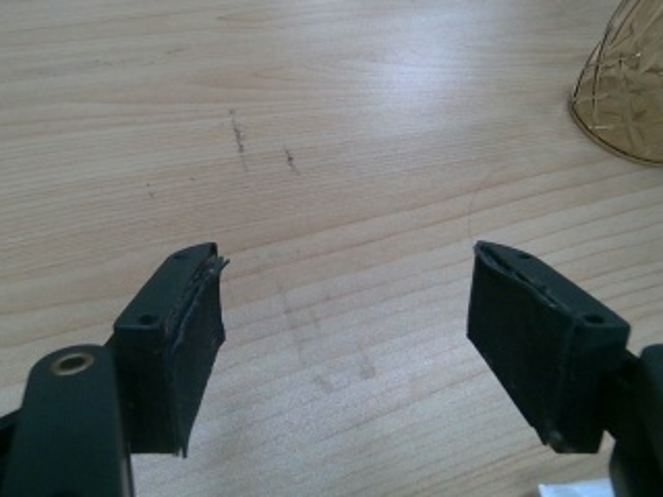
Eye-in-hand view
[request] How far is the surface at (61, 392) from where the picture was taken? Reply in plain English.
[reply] Looking through the camera, the surface at (61, 392) is about 5.8 cm away.
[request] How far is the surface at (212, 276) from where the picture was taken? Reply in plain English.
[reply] Looking through the camera, the surface at (212, 276) is about 9.1 cm away.
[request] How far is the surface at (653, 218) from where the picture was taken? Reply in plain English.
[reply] Looking through the camera, the surface at (653, 218) is about 21.4 cm away.
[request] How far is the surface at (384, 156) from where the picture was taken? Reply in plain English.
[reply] Looking through the camera, the surface at (384, 156) is about 21.5 cm away.
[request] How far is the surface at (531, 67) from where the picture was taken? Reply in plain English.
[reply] Looking through the camera, the surface at (531, 67) is about 26.7 cm away.
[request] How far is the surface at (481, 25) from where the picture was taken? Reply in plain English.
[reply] Looking through the camera, the surface at (481, 25) is about 28.5 cm away.
